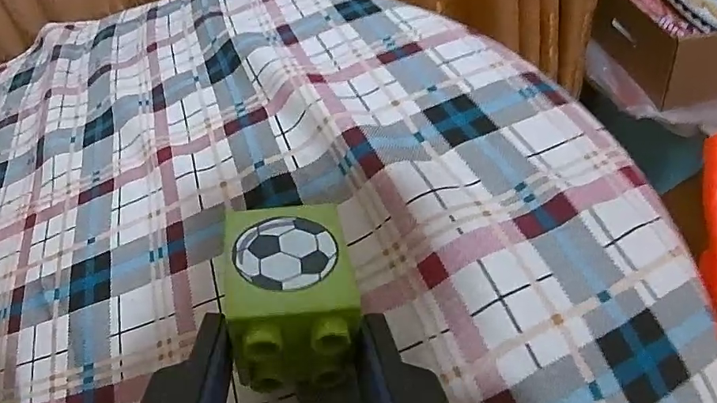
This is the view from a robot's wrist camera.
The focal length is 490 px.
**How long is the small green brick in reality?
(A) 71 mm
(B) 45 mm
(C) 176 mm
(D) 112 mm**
B

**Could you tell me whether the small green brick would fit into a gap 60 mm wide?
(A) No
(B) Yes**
B

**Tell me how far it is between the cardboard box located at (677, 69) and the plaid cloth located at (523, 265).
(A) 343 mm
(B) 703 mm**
B

